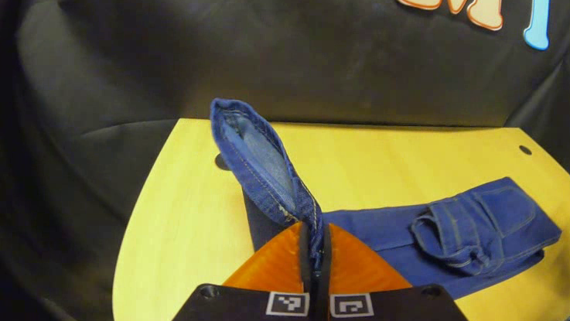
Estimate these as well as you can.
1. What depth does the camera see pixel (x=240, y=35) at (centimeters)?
37.3 cm.
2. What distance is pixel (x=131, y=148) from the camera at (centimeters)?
I'd say 54.1 cm.
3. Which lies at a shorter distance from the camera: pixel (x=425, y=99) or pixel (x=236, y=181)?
pixel (x=236, y=181)
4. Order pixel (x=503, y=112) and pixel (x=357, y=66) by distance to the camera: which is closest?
Should be pixel (x=357, y=66).
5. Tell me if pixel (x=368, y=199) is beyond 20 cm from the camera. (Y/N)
Y.
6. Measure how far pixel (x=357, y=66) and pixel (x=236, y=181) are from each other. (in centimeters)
Around 33.0 cm.
